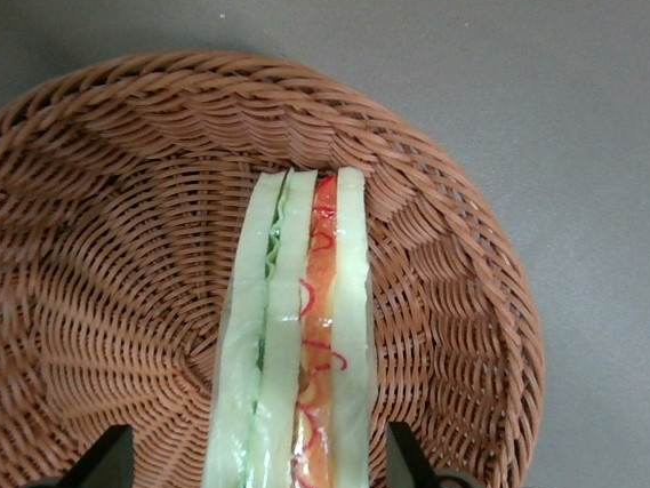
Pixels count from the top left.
sandwich position in the image: 291,352
